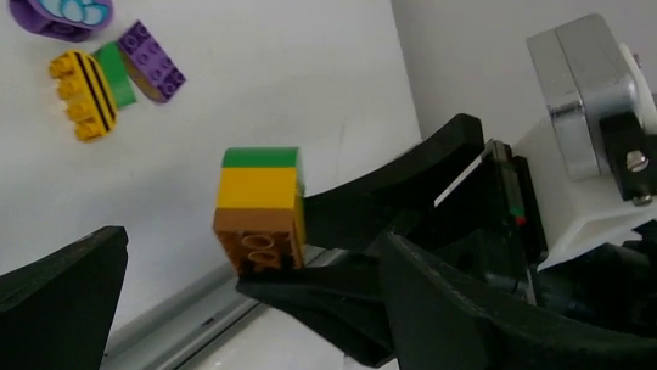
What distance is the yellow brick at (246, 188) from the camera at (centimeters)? The depth is 19.4 cm.
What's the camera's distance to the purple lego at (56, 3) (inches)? Somewhere near 12.6 in.
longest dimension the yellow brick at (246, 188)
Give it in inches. About 1.2 in, I think.
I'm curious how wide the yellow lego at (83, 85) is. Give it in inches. It's about 1.3 in across.
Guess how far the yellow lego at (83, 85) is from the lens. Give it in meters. Approximately 0.330 m.
